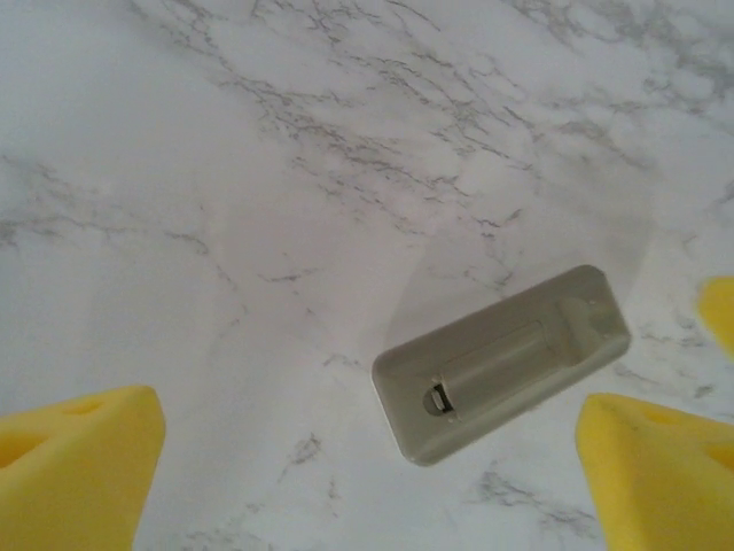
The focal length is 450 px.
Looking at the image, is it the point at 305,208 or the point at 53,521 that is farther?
the point at 305,208

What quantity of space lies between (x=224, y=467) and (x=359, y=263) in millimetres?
100

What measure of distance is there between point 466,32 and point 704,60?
0.633 feet

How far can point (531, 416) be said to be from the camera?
0.706 feet

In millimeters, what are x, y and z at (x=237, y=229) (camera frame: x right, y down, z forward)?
(-54, -19, 192)

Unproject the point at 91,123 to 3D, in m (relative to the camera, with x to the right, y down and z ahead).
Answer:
(-0.113, -0.062, 0.182)

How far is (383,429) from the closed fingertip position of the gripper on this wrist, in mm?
104

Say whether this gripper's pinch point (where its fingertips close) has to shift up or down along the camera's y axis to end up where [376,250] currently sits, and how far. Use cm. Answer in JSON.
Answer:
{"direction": "up", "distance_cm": 4.0}

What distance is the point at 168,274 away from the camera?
0.179 meters

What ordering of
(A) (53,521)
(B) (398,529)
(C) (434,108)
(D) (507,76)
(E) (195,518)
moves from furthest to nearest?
(D) (507,76)
(C) (434,108)
(B) (398,529)
(E) (195,518)
(A) (53,521)

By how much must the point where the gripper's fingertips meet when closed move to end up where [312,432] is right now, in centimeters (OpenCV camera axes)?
(-2.3, 3.5, 8.8)

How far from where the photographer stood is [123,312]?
0.172 metres

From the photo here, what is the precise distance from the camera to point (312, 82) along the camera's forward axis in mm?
217

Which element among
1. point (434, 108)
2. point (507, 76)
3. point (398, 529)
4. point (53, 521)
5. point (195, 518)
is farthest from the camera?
point (507, 76)

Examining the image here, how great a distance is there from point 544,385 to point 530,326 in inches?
1.04

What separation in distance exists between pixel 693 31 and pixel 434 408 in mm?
336

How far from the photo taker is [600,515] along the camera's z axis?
0.284ft

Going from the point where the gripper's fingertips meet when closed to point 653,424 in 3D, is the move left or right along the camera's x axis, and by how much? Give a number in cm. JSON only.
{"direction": "right", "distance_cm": 4.8}

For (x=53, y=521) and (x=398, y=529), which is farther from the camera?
(x=398, y=529)

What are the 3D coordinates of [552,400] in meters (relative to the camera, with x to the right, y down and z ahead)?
(0.092, 0.062, 0.221)

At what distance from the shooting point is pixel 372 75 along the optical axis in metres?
0.228

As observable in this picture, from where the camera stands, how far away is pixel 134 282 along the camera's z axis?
0.574ft

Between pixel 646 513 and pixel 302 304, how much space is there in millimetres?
144

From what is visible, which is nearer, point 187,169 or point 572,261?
point 187,169

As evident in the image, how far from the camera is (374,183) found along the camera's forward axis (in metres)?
0.216

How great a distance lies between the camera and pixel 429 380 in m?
0.181
